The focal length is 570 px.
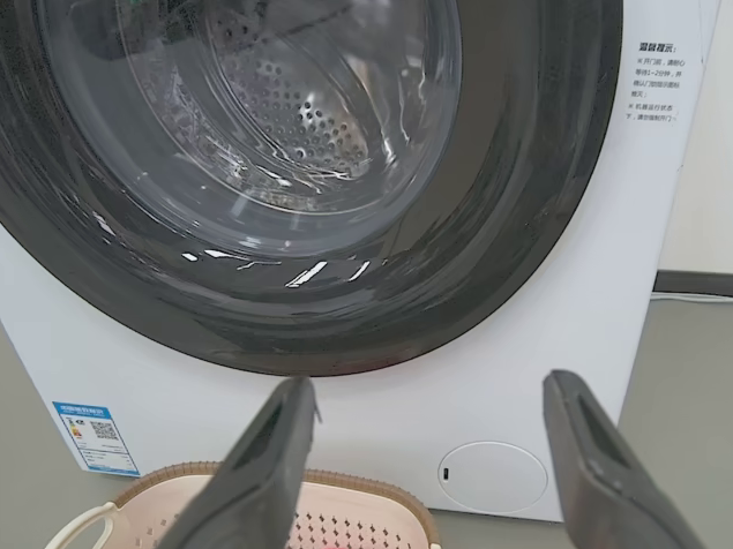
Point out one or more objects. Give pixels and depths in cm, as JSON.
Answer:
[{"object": "basket", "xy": [363, 525], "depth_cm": 52.7}]

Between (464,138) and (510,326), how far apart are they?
174 millimetres

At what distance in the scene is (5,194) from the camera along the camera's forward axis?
1.647 feet

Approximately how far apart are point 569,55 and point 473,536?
517mm

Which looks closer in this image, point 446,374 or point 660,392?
point 446,374

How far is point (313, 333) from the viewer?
0.50m

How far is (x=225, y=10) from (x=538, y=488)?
0.54 metres

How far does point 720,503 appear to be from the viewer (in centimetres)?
63.6

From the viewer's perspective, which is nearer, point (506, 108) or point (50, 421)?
point (506, 108)

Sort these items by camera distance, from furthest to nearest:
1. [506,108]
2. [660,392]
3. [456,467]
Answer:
[660,392]
[456,467]
[506,108]

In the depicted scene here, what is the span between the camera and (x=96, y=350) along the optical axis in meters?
0.62

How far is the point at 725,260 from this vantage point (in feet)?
3.55

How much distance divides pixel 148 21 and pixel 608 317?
1.447 feet

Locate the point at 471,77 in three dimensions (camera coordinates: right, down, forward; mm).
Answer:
(72, -133, 395)

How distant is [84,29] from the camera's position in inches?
18.42

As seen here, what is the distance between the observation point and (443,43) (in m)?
0.41

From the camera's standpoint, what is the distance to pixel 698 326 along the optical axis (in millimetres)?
995

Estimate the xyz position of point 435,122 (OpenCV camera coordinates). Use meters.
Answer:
(0.054, -0.115, 0.443)
